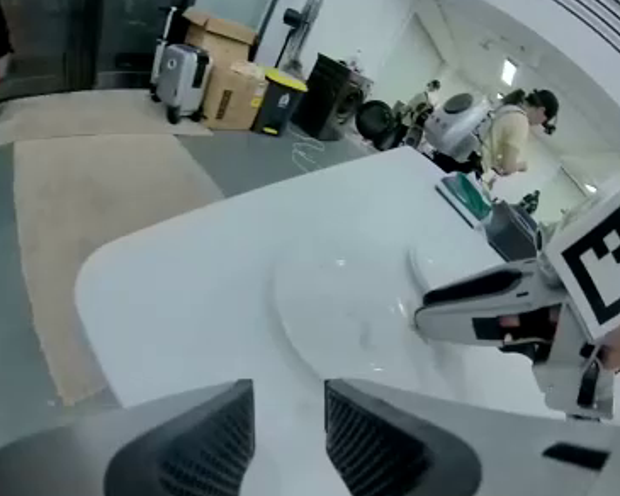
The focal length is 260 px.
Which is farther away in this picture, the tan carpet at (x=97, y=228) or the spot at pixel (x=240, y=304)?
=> The tan carpet at (x=97, y=228).
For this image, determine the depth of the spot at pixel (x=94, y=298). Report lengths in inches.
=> Approx. 5.1 in.
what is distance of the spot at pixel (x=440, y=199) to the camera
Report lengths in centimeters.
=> Approx. 66.1 cm.
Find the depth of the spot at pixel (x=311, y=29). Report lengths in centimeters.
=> Approx. 240.8 cm.
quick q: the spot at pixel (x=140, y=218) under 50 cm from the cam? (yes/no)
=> No.
